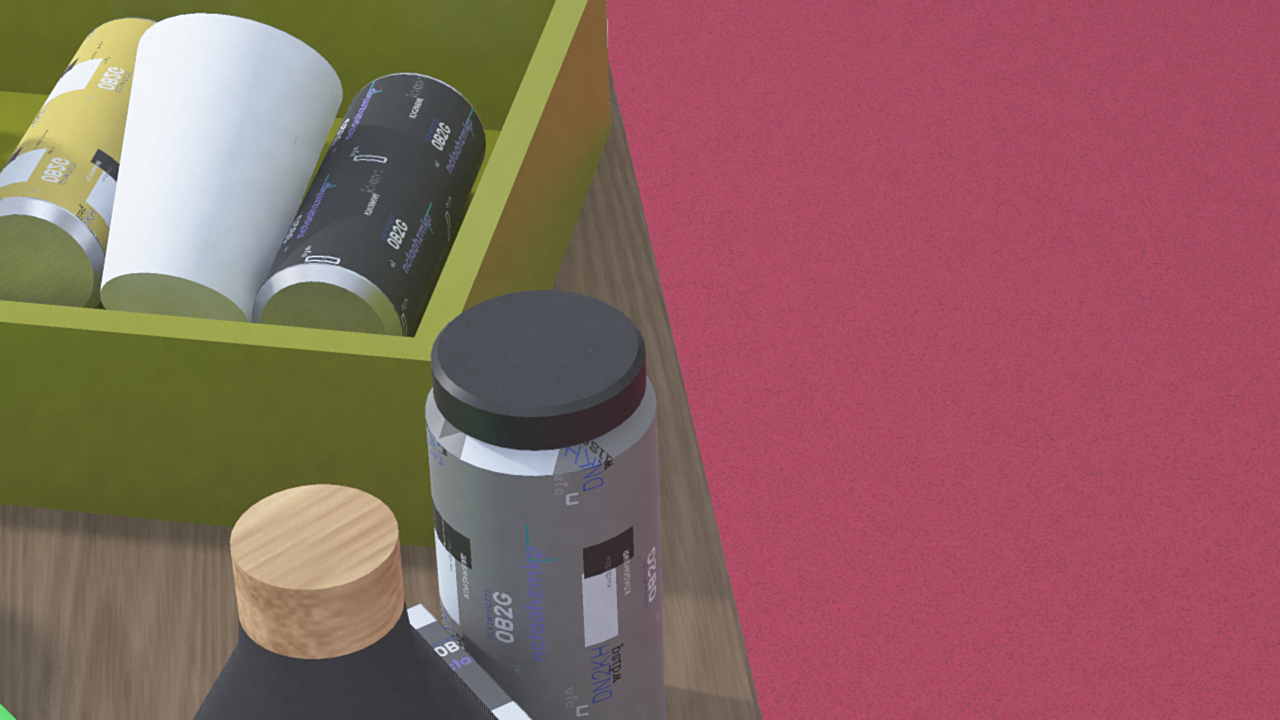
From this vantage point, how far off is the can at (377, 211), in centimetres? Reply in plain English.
I'd estimate 115.8cm.
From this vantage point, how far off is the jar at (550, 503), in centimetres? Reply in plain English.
I'd estimate 92.4cm.
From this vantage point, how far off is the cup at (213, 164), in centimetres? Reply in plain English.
I'd estimate 114.0cm.
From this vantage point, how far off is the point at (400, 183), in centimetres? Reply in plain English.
I'd estimate 117.4cm.
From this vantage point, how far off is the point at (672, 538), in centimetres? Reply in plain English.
I'd estimate 109.5cm.
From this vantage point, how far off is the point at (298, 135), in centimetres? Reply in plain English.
I'd estimate 116.2cm.
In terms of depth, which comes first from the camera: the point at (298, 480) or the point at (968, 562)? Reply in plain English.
The point at (298, 480) is closest.
